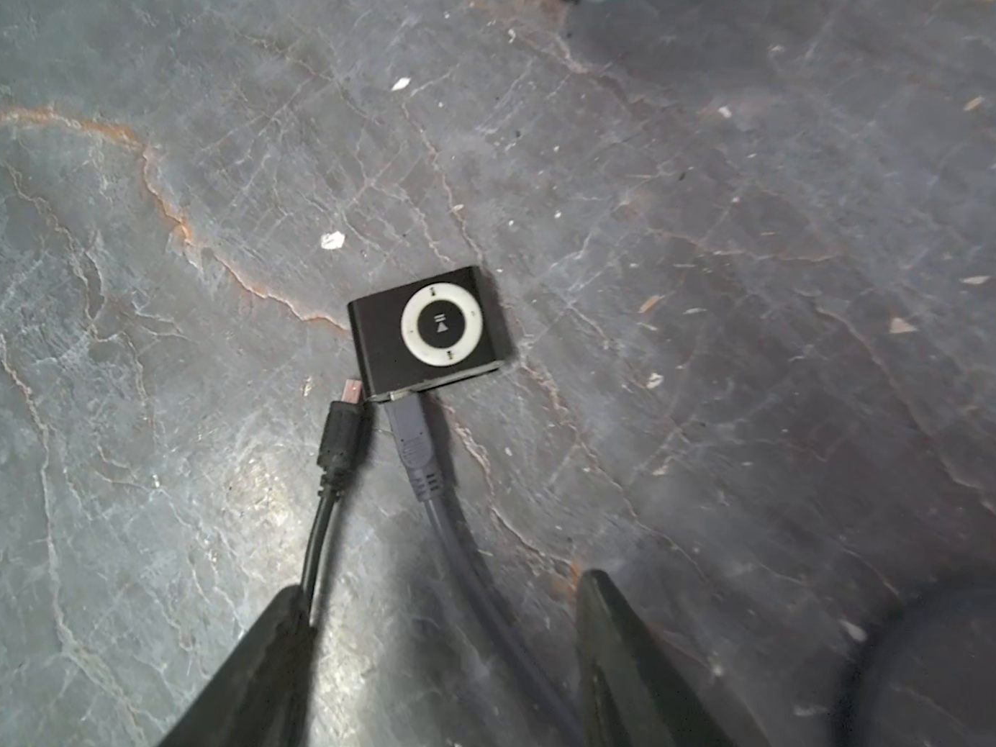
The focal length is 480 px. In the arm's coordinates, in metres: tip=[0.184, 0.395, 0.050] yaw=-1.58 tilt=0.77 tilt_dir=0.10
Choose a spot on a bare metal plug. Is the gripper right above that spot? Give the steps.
Bare metal plug: pixel (341, 431)
Spot straight below the gripper: (451, 594)
Offset right in the image ≈ -0.030 m
Offset up in the image ≈ 0.040 m
Image right, in the arm's axes = (cos(yaw), sin(yaw)) = (cos(-1.58), sin(-1.58)) = (-0.009, -1.000)
Image up, in the arm's axes = (-sin(yaw), cos(yaw)) = (1.000, -0.009)
Move = offset right × image right + offset up × image up = -0.030 × (-0.009, -1.000) + 0.040 × (1.000, -0.009) = (0.040, 0.030) m
Target = tip + move = (0.184, 0.395) + (0.040, 0.030) = (0.224, 0.425) m
Distance to move = √(0.040² + 0.030²) = 0.050 m
Lined up (within 0.02 m)? 0.050 ≥ 0.02, so no
